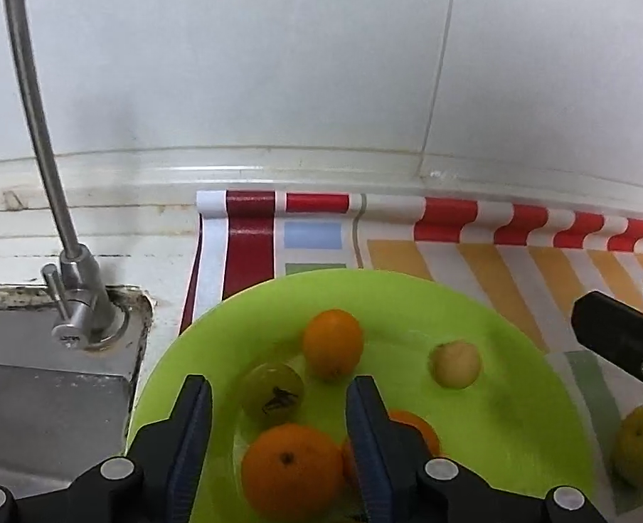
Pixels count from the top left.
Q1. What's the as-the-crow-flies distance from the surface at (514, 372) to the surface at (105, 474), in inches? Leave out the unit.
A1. 8.3

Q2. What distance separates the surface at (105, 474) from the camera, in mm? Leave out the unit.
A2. 69

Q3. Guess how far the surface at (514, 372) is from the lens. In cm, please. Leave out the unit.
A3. 21.9

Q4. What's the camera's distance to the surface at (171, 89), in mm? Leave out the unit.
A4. 251

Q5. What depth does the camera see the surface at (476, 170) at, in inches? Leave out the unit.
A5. 12.4

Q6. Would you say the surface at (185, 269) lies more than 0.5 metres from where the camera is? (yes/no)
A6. no

